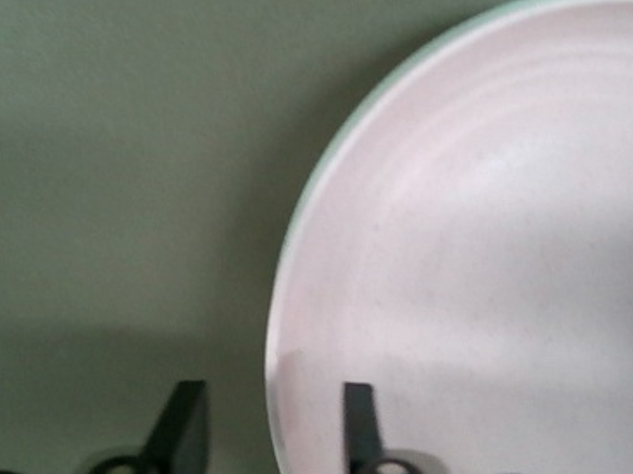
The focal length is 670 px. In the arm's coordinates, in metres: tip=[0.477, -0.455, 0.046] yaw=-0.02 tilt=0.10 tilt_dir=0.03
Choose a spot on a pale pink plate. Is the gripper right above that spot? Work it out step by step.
Pale pink plate: pixel (575, 238)
Going straight down, the gripper lands at: (270, 427)
Offset right in the picture ≈ 0.095 m
Offset up in the picture ≈ 0.043 m
Picture right, in the arm's axes = (cos(yaw), sin(yaw)) = (cos(-0.02), sin(-0.02)) = (1.000, -0.020)
Picture up, in the arm's axes = (-sin(yaw), cos(yaw)) = (0.020, 1.000)
Move = offset right · picture right + offset up · picture up = 0.095 · (1.000, -0.020) + 0.043 · (0.020, 1.000) = (0.096, 0.041) m
Target = tip + move = (0.477, -0.455) + (0.096, 0.041) = (0.573, -0.414) m
Length of the move = √(0.096² + 0.041²) = 0.104 m
Lined up (within 0.02 m)? 0.104 ≥ 0.02, so no
